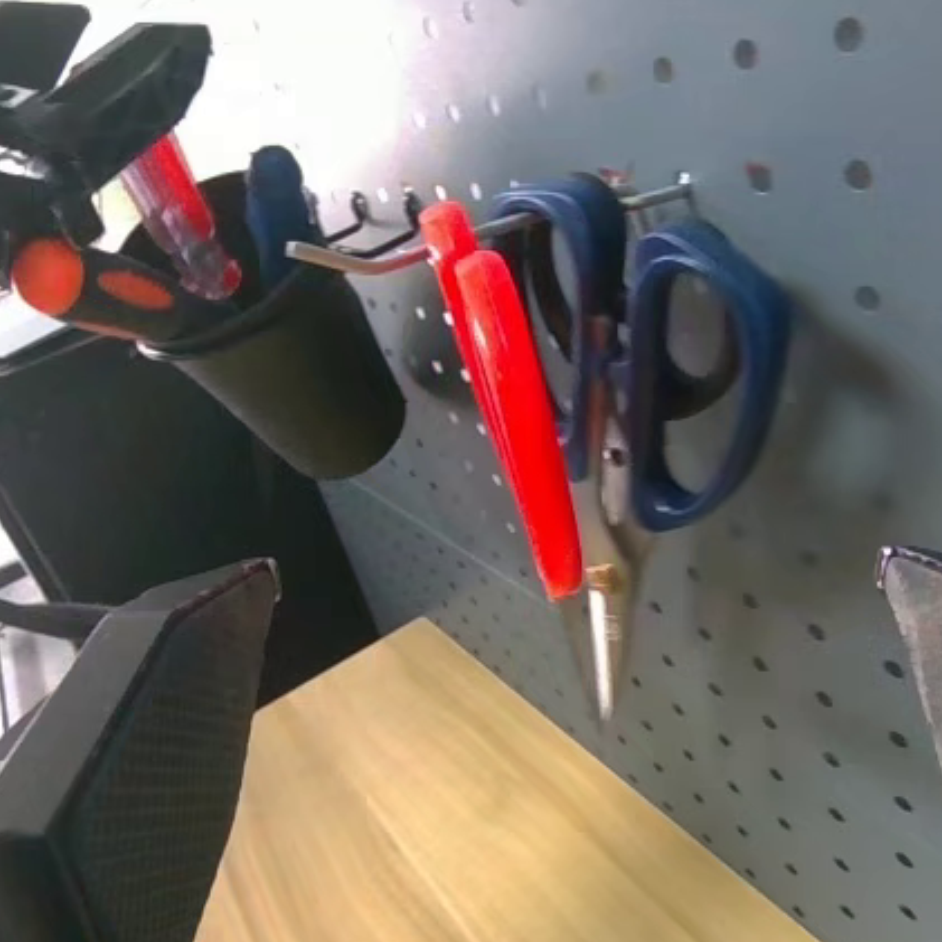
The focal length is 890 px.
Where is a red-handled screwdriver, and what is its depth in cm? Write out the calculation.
Position in the image: (99, 291)
Edges: (110, 334), (131, 261)
Apparent span = √((131 - 110)² + (334 - 261)²) = 76 px
True span ≈ 2.5 cm
Distance = focal length · true span / apparent span = 890 · 2.5 / 76 = 29.3 cm
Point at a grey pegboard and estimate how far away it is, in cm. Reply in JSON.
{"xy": [929, 146], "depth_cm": 15.9}
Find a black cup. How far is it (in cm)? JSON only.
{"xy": [294, 365], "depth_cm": 33.8}
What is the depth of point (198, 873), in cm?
8.1
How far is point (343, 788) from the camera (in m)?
0.469
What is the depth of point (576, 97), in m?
0.230
